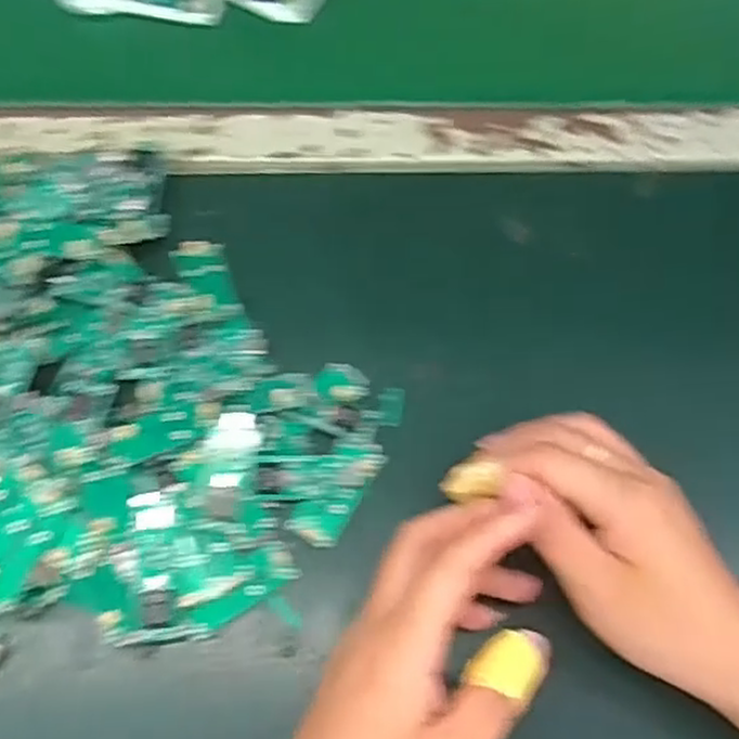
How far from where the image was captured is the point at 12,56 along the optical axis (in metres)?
0.660

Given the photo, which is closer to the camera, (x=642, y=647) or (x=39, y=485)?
(x=642, y=647)

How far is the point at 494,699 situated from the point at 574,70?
0.651m

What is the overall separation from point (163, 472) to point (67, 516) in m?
0.043

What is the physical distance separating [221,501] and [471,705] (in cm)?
13.2

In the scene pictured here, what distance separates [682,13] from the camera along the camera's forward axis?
27.69 inches

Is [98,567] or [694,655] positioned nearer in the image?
[694,655]

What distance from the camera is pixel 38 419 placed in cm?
35.2

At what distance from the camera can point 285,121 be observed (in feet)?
1.468

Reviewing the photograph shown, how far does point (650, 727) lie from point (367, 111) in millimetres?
342

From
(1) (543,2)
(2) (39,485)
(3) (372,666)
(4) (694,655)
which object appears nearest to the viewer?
(3) (372,666)

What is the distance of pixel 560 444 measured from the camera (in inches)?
13.10

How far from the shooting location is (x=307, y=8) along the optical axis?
48.6 cm

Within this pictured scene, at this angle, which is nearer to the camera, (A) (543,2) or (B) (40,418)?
(B) (40,418)

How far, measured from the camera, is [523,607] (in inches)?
13.17

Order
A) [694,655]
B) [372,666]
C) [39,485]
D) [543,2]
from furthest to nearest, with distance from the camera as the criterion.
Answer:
[543,2]
[39,485]
[694,655]
[372,666]

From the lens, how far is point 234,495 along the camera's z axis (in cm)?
34.8

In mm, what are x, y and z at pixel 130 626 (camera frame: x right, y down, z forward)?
(-97, 103, 327)

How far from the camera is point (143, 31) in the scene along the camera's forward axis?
0.714 metres

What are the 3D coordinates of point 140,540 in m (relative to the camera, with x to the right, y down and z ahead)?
(-0.097, 0.071, 0.338)

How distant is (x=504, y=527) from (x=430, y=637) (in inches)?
1.90

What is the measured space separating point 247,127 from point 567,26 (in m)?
0.448

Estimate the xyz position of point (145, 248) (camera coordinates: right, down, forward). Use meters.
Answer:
(-0.116, -0.063, 0.403)
